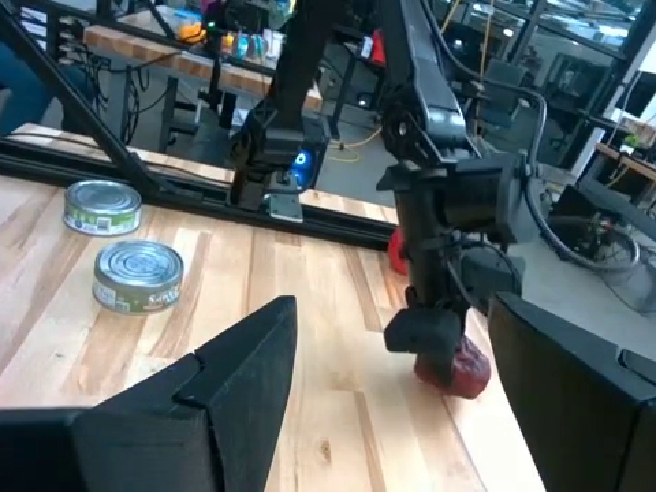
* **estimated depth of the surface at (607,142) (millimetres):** 3391
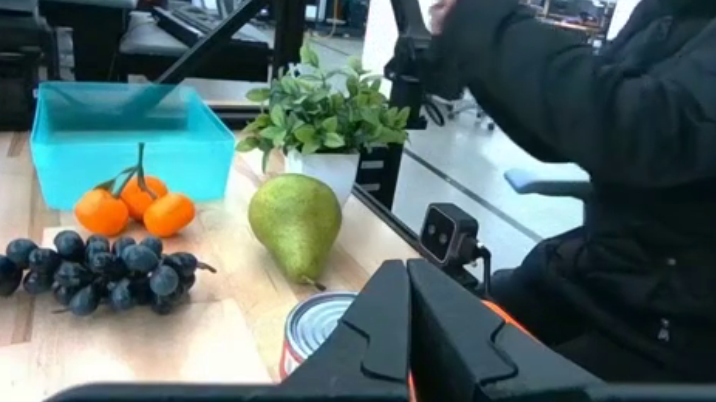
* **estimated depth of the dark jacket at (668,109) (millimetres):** 423
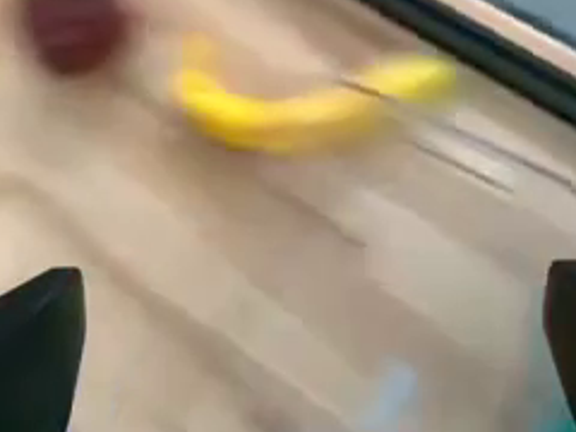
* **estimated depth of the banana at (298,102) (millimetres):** 460
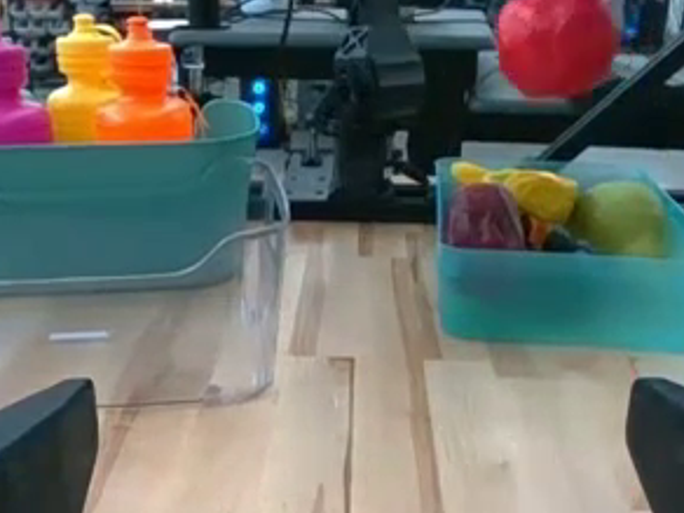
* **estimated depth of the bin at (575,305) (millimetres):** 504
